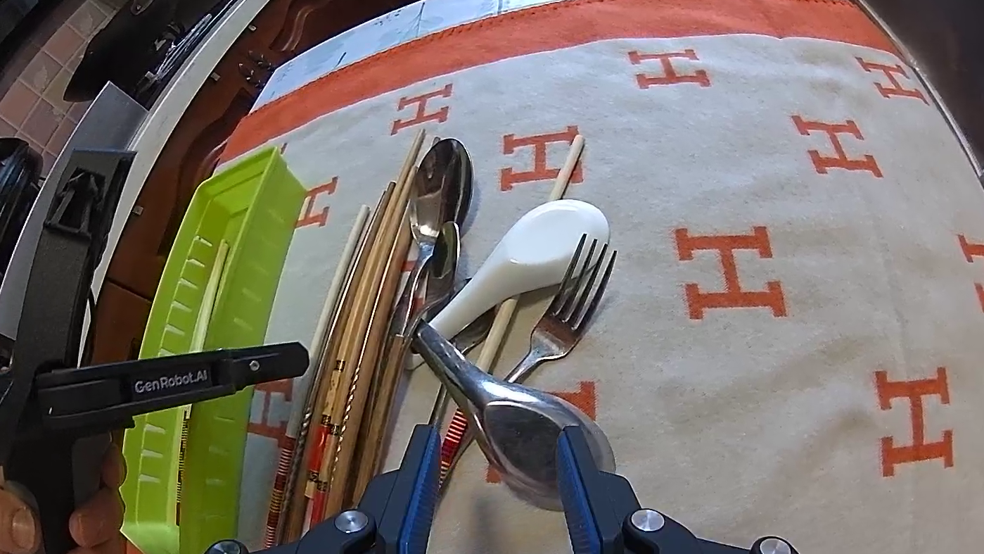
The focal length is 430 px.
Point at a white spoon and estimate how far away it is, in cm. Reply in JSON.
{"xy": [534, 253], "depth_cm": 18.7}
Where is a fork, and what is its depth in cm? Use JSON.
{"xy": [569, 313], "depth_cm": 18.8}
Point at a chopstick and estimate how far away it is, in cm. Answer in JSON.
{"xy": [503, 319], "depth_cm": 19.3}
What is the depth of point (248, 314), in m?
0.247
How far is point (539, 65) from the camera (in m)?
0.255
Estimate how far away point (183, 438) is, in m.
0.258
